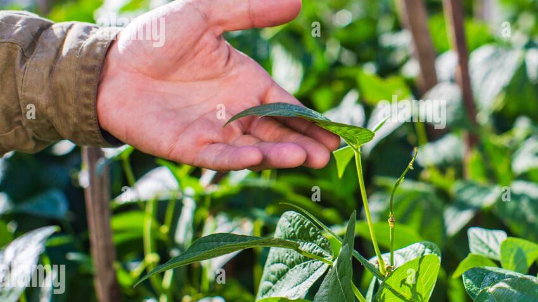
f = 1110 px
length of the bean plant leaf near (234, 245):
137 mm
